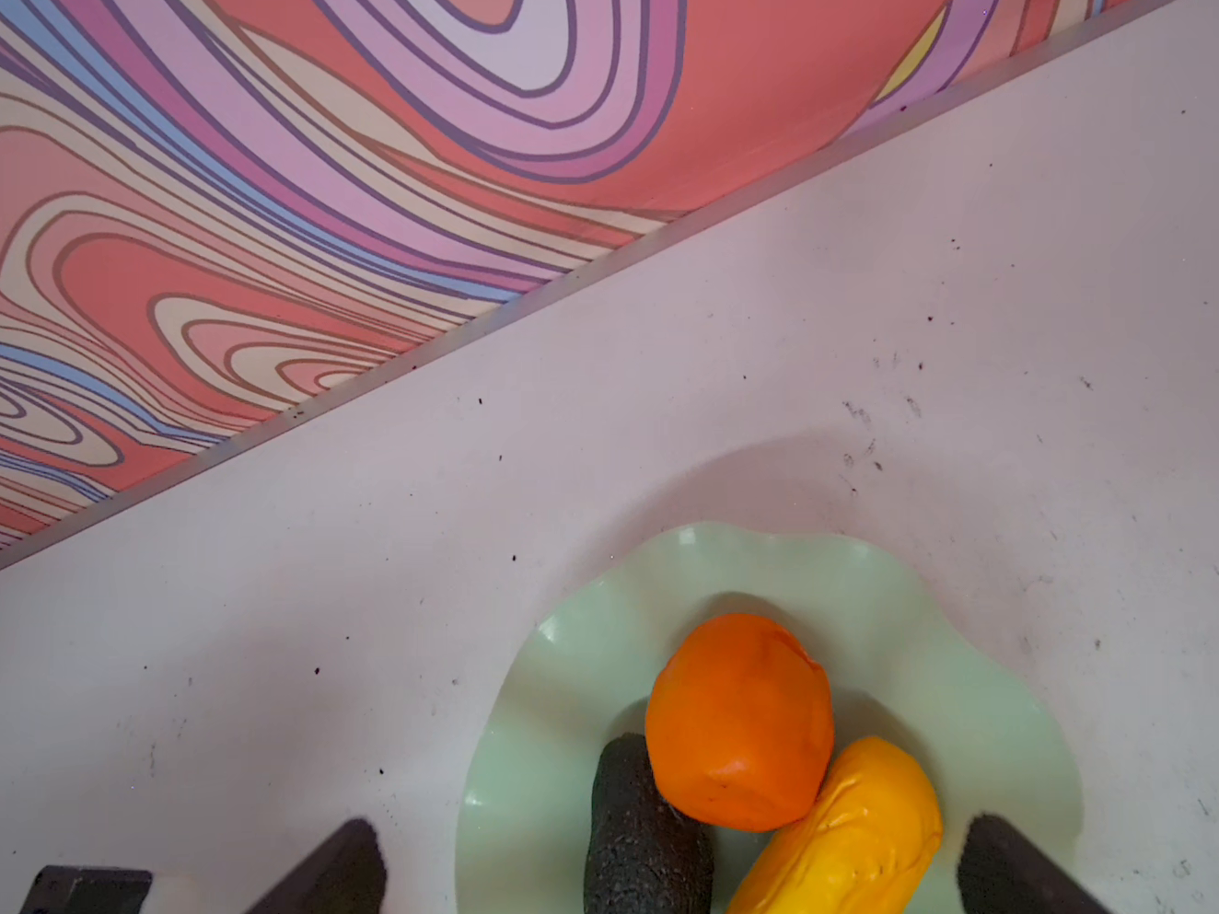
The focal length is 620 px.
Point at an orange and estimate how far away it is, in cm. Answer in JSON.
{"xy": [737, 729], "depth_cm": 21.6}
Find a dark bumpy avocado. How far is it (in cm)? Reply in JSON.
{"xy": [645, 890], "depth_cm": 23.4}
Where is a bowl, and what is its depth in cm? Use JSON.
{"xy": [922, 691], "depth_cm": 23.2}
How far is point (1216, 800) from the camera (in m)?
0.22
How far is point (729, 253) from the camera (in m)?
0.39
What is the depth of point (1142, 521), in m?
0.26
